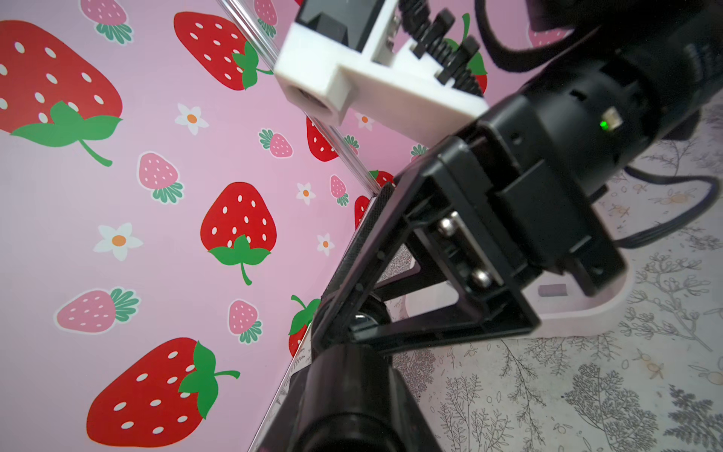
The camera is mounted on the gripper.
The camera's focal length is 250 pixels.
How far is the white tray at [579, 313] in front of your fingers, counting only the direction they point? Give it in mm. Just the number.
118
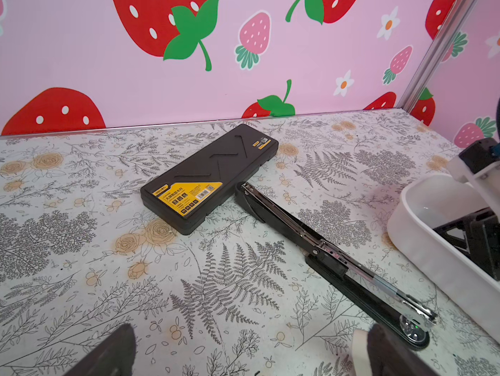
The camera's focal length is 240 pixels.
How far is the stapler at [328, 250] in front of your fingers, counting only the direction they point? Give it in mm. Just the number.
180
